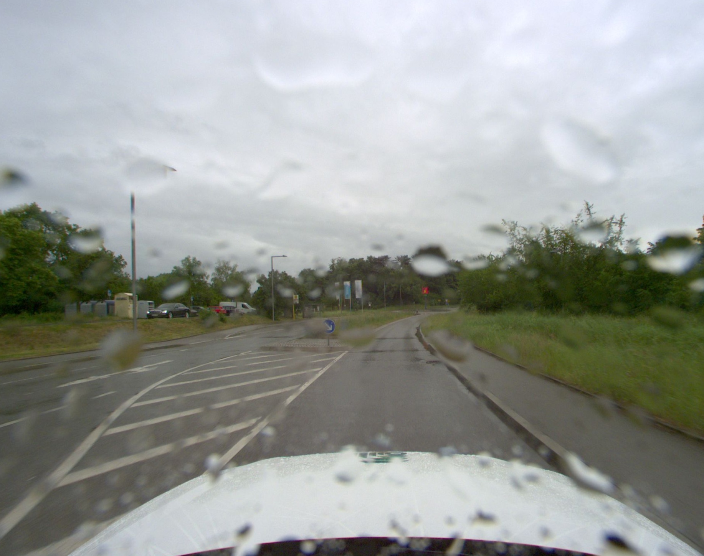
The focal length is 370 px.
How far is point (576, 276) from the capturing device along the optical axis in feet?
81.9

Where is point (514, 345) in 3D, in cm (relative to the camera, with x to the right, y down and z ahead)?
(450, 183, 986)

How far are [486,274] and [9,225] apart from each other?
134 ft

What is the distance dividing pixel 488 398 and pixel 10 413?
7334mm

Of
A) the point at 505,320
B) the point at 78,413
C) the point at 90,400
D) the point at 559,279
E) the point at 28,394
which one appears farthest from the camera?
the point at 559,279

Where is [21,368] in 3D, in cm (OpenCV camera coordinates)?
(-894, 246, 1044)

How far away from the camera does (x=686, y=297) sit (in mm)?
20379

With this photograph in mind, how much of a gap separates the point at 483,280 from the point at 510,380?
32.0 meters

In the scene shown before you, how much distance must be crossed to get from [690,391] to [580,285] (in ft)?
69.7

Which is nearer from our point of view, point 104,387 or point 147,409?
point 147,409

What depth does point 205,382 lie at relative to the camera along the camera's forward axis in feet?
26.1

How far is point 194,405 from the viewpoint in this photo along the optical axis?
235 inches

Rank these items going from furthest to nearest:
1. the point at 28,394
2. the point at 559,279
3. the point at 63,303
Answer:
the point at 63,303 > the point at 559,279 > the point at 28,394

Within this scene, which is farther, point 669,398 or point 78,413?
point 78,413

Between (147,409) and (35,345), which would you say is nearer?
(147,409)

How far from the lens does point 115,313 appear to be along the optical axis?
103 ft

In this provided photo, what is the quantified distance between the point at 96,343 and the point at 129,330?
324 centimetres

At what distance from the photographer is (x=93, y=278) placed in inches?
1172

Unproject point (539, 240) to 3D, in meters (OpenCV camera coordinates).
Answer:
(14.14, -2.75, 27.61)

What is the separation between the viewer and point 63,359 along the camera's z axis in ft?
40.4

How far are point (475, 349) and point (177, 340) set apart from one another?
1571cm

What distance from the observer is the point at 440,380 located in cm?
796

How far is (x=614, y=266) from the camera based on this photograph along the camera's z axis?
78.3ft
